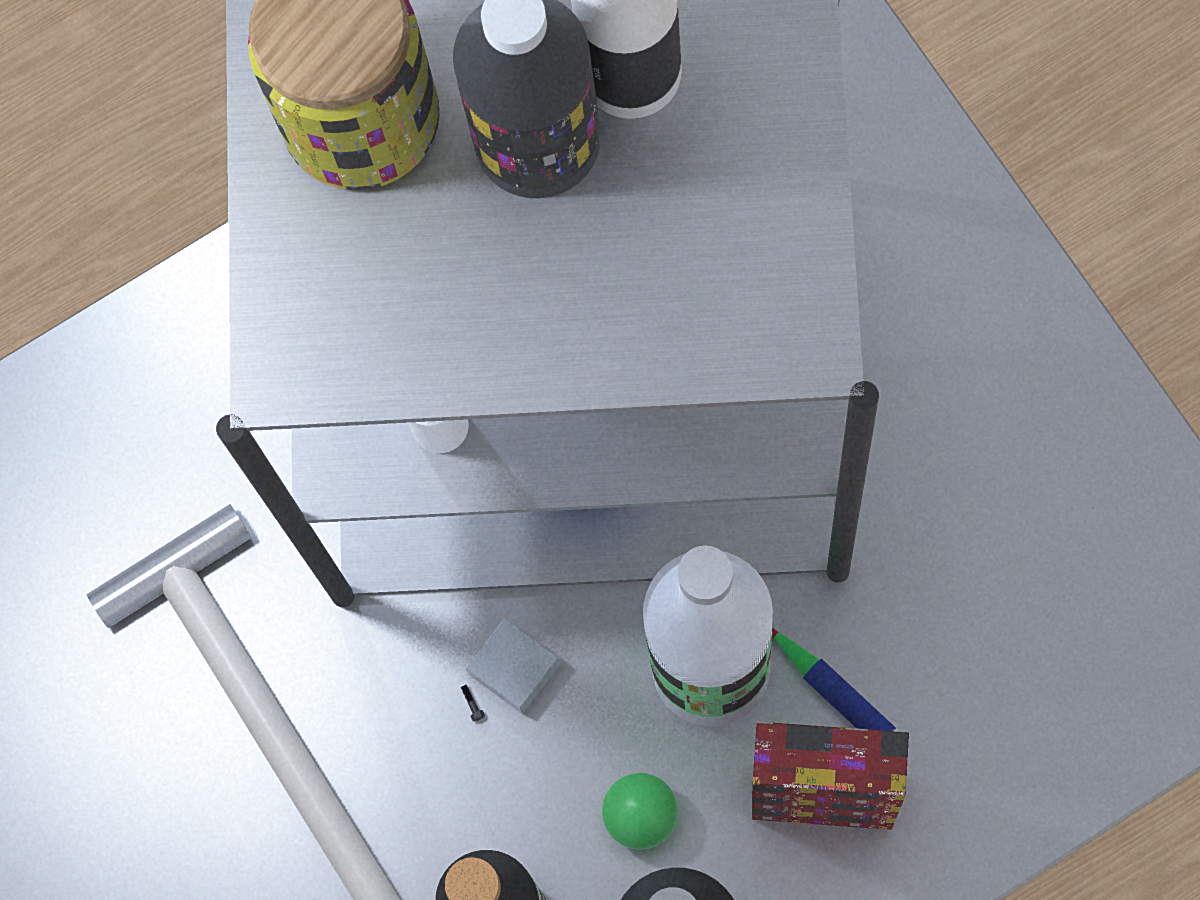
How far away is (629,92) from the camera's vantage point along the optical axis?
4.892 ft

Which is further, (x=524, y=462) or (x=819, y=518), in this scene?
(x=819, y=518)

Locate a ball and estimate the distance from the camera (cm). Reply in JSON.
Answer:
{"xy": [639, 811], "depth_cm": 182.4}

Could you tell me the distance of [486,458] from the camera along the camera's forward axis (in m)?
1.707

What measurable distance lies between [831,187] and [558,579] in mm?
473

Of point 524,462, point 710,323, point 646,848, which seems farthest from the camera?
point 646,848

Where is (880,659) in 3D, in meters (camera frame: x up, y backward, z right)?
(-0.135, -1.889, 0.181)

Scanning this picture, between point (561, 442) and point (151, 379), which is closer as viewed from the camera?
point (561, 442)

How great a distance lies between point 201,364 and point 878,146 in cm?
47.8

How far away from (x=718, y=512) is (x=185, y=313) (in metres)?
0.385

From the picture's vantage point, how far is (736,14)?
1539 mm

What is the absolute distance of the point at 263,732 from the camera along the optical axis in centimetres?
187.1

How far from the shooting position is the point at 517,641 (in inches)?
74.03

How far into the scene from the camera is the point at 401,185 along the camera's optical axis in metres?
1.525

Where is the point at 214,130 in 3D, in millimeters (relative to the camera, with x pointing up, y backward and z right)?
(318, -2912, -383)

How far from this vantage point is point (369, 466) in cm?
170.9

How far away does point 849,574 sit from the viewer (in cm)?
190.4

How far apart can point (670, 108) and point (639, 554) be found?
1.482 ft

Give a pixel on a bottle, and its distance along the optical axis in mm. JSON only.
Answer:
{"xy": [528, 95], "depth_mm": 1398}
